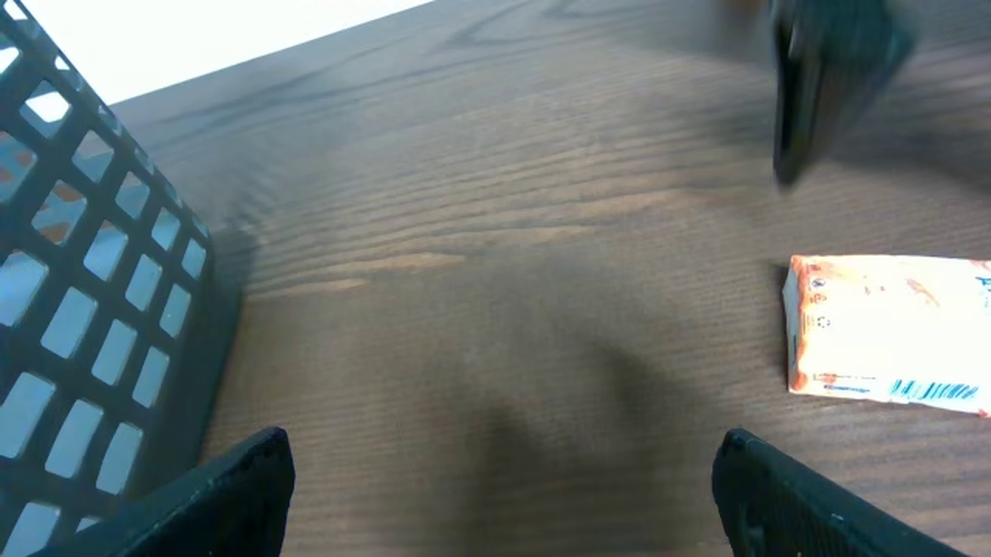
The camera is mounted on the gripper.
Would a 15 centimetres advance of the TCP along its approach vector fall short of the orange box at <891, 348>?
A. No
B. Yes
A. No

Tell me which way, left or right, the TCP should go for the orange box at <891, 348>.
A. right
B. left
A. right

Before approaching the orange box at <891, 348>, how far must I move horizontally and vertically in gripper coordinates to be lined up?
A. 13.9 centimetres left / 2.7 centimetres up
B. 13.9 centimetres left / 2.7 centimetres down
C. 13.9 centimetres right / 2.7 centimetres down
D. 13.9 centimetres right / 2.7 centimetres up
C. 13.9 centimetres right / 2.7 centimetres down

